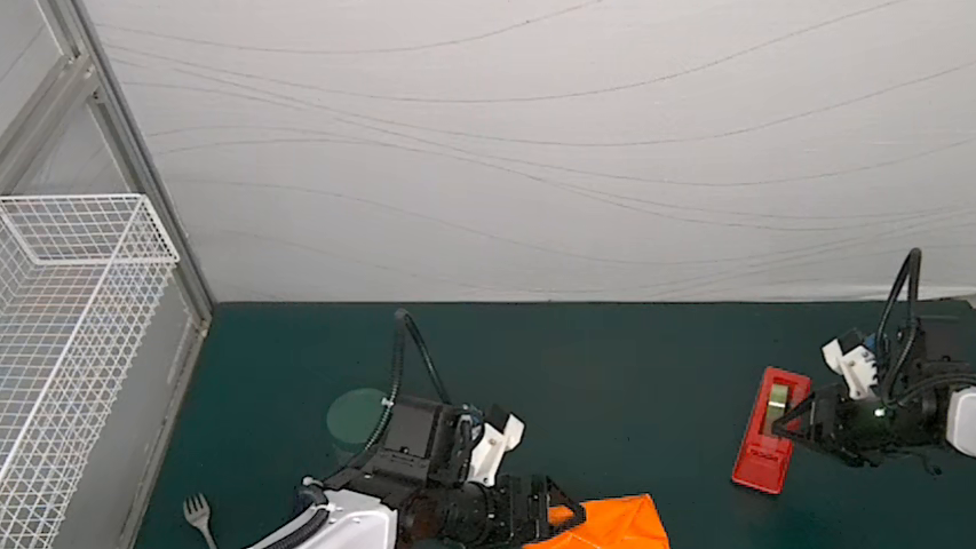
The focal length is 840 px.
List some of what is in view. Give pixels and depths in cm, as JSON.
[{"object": "silver metal fork", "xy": [197, 510], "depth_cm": 99.9}]
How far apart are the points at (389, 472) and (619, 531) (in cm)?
24.6
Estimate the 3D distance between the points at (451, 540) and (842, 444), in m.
0.428
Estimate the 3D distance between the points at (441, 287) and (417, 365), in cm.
41.4
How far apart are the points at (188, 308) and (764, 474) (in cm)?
86.6
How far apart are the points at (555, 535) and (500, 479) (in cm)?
7.6
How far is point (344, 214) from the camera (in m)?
1.162
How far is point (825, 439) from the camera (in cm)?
89.6
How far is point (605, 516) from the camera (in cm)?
85.9
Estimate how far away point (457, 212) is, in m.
1.173
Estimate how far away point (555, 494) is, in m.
0.821
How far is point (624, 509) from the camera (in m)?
0.865
